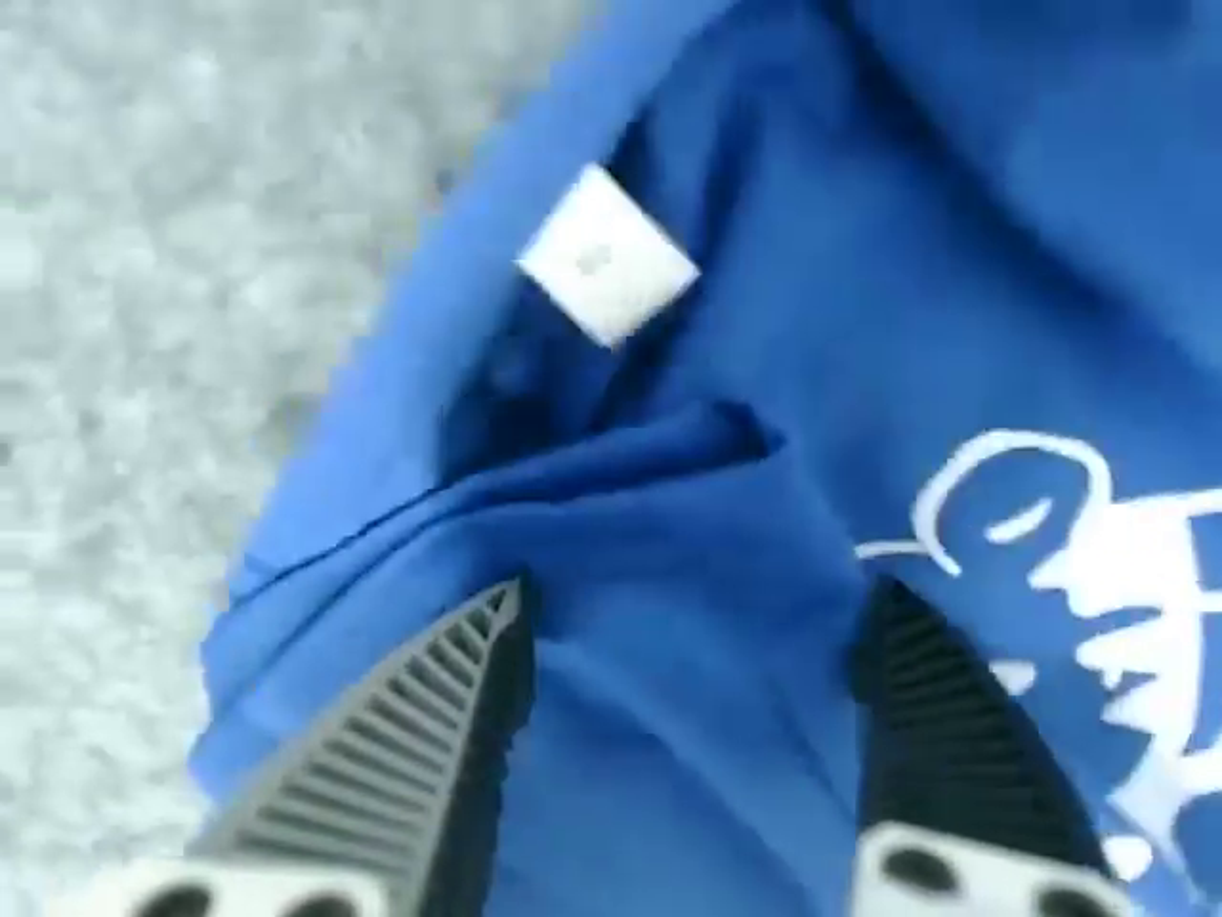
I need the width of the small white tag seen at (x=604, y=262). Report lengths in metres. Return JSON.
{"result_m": 0.020}
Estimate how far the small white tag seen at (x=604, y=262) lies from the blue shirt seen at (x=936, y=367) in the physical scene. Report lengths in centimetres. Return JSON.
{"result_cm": 4.8}
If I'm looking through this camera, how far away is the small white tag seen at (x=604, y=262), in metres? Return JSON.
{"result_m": 0.117}
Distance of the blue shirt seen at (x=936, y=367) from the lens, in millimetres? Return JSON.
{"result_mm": 120}
